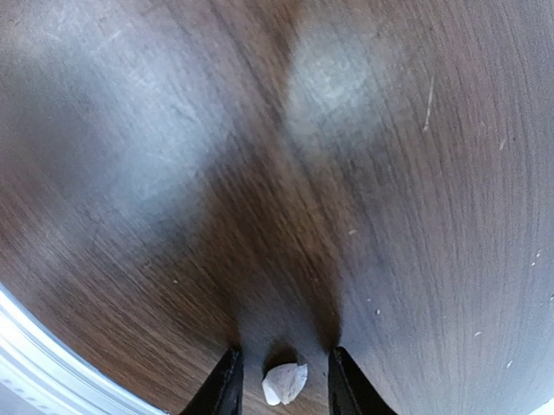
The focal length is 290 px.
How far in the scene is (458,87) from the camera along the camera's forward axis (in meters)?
0.052

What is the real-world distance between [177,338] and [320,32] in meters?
0.093

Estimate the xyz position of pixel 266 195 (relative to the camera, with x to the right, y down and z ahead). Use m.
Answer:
(-0.003, -0.002, 0.062)

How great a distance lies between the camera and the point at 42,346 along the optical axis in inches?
3.55

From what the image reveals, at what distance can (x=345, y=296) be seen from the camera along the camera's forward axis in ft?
0.257

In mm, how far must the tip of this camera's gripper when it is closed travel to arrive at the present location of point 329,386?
21

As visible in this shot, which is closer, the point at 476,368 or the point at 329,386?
the point at 329,386

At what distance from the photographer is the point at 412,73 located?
51 mm

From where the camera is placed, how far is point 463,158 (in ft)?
0.198

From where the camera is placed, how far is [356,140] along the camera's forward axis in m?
0.057

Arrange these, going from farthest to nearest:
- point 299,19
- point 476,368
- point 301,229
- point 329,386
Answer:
point 476,368
point 329,386
point 301,229
point 299,19

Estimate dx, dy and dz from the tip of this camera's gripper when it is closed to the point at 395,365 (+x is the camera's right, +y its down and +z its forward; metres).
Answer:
(0.045, 0.010, 0.009)

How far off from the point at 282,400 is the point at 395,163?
89 mm

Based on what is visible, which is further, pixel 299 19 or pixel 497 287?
pixel 497 287

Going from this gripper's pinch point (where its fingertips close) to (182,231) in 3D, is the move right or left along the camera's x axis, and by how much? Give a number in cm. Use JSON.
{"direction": "left", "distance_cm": 2.5}

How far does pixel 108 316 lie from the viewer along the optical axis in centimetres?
7.9

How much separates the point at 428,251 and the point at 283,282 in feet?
0.132

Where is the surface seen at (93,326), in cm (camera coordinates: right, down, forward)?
(-6.5, 4.2, 8.2)

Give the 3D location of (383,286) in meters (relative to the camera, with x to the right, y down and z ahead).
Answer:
(0.029, 0.023, 0.078)

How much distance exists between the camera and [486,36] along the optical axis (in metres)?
0.047

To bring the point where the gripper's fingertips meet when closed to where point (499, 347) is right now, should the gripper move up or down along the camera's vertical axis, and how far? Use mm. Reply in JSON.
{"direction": "down", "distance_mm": 18}

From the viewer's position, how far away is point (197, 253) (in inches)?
2.69

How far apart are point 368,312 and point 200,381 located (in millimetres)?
72

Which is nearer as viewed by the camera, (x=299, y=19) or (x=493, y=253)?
(x=299, y=19)

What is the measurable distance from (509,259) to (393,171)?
0.204 ft

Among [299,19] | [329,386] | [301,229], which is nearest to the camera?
[299,19]
